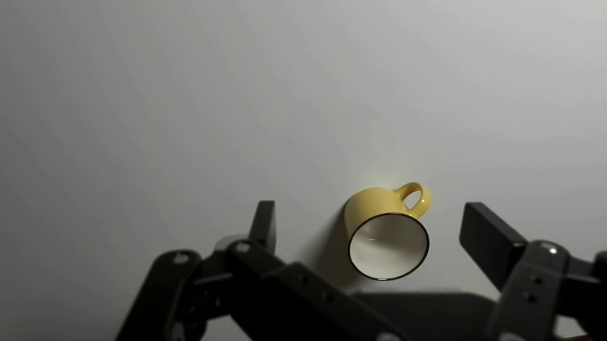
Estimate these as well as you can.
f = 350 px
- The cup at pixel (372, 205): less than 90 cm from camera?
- yes
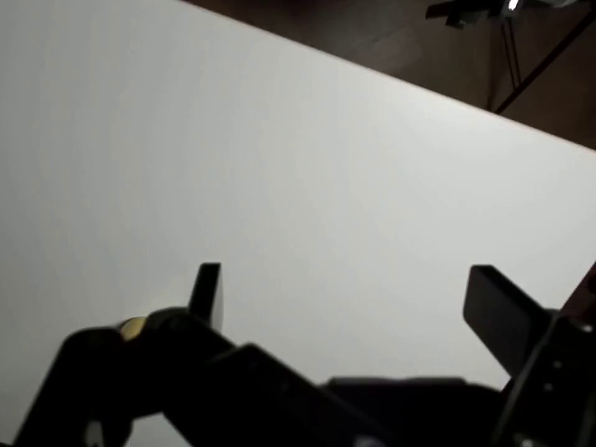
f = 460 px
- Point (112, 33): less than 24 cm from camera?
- no
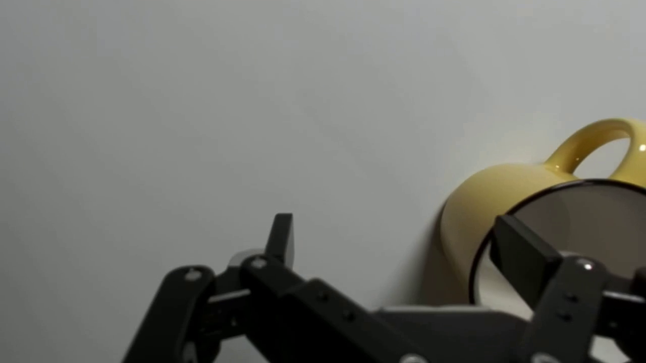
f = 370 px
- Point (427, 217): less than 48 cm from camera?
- yes
